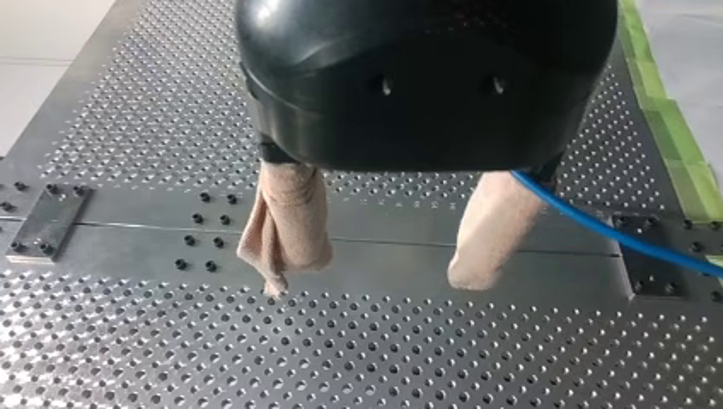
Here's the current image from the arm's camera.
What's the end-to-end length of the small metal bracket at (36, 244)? 97 mm
